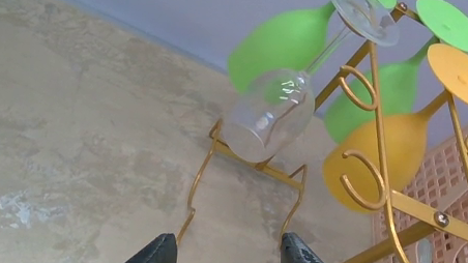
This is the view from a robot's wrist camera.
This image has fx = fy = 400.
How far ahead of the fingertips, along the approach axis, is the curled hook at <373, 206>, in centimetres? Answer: 4.3 centimetres
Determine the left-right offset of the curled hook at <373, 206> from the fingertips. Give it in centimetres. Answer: 7.0 centimetres to the right
